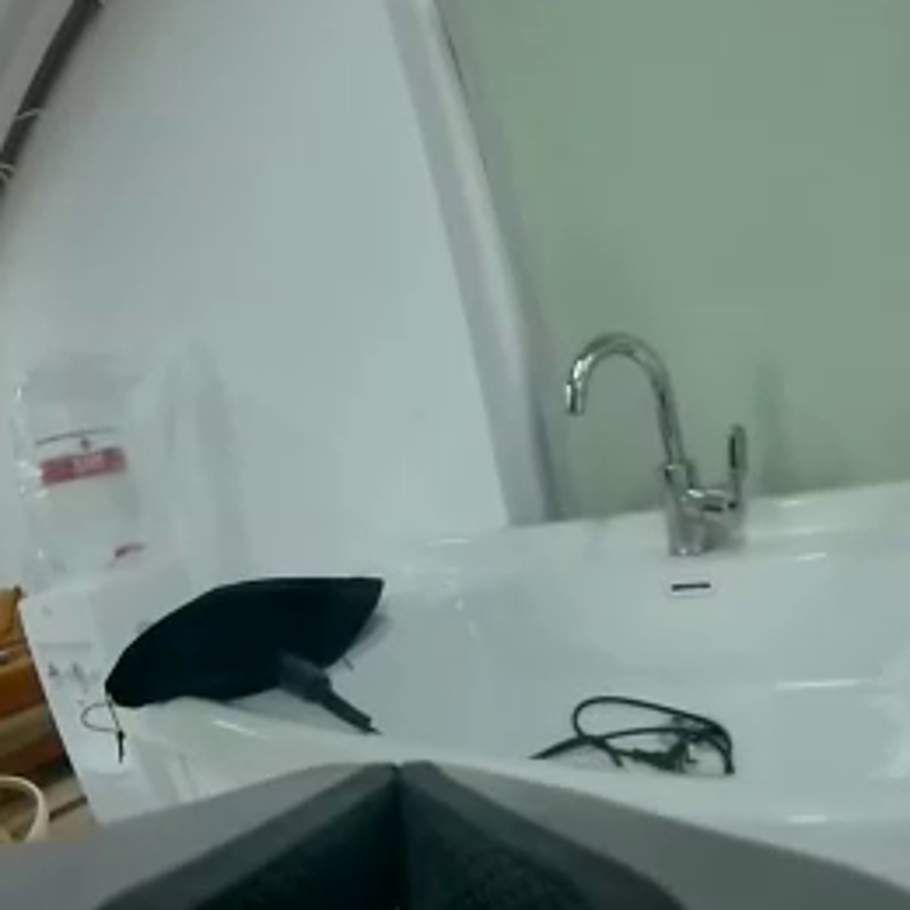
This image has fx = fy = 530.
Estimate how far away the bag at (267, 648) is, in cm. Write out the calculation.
Actual span ~ 21.3 cm
Opposite edges: (129, 641), (343, 653)
Apparent span = sqrt((343 - 129)**2 + (653 - 641)**2) = 214 px
Distance from the camera = focal length * actual span / apparent span = 530 * 21.3 / 214 = 52.8 cm
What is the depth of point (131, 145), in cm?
127.4
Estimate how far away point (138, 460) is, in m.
1.194
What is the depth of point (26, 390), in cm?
101.6
